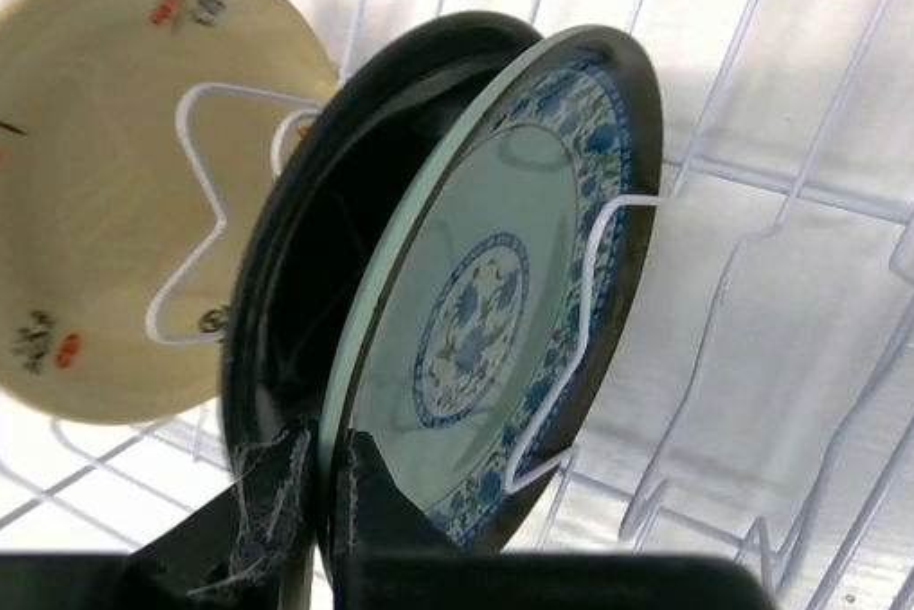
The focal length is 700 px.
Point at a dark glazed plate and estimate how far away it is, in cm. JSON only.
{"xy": [335, 195], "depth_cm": 14.6}
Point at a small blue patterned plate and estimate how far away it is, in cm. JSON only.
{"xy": [459, 337], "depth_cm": 18.0}
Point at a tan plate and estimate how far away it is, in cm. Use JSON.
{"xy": [60, 204], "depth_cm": 20.6}
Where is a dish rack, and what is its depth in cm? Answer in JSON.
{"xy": [756, 429], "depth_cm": 23.5}
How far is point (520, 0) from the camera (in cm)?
23.6
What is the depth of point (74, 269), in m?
0.219
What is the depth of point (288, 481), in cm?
10.7
